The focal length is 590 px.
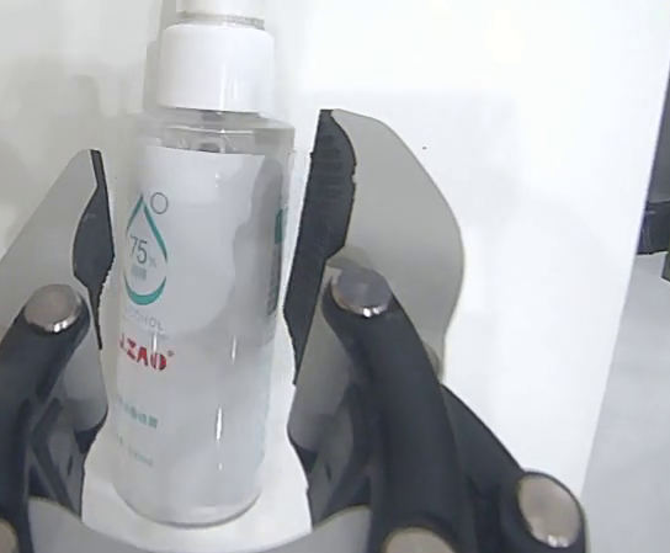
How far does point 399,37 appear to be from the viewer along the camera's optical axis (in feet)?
0.487

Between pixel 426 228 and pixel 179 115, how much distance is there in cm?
5.0

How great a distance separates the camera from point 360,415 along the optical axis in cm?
8.4

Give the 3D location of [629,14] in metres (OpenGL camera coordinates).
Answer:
(0.074, 0.065, -0.151)

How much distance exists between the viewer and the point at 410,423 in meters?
0.079

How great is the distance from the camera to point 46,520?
6.4cm

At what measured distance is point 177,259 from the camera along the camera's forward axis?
0.113 metres

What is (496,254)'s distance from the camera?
168 mm

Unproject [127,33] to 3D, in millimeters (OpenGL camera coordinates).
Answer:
(-55, 63, -142)

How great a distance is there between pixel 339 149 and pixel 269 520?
126mm

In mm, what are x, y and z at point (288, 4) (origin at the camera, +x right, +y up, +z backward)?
(-12, 69, -143)

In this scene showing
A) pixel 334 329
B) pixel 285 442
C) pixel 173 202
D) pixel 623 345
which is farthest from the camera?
pixel 623 345

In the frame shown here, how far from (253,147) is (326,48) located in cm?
5.3

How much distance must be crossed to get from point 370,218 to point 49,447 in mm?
60

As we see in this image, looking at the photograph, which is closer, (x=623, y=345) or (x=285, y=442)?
(x=285, y=442)

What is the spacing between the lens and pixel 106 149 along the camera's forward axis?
151 mm

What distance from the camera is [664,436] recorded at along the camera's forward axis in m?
0.918

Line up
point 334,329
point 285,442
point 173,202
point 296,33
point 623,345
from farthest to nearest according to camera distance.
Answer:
1. point 623,345
2. point 285,442
3. point 296,33
4. point 173,202
5. point 334,329

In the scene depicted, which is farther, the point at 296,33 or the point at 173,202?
the point at 296,33

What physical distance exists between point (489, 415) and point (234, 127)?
0.115m

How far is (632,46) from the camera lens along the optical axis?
154mm

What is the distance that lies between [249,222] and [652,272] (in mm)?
840
